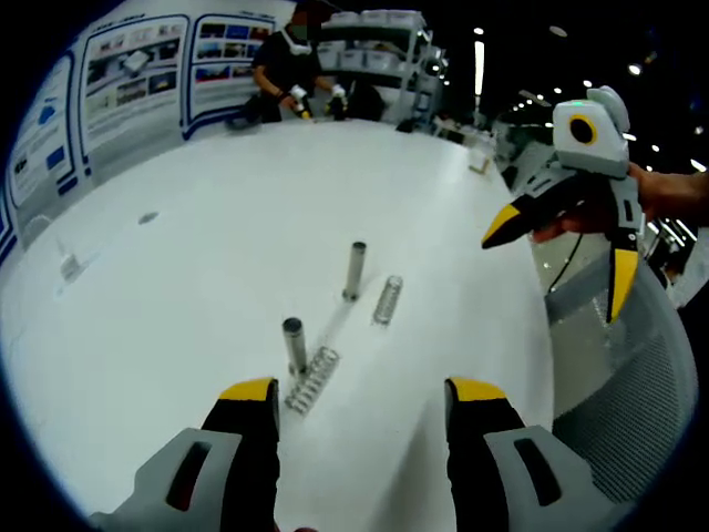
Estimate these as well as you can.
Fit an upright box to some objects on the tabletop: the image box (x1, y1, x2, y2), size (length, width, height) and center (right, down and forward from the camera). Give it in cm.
silver metal cylinder: [282, 317, 307, 375]; [1.2, 1.0, 5.8]; [-3.6, 5.4, 13.5] cm
silver metal cylinder: [342, 242, 367, 301]; [1.3, 1.1, 5.6]; [-0.1, 0.8, 19.6] cm

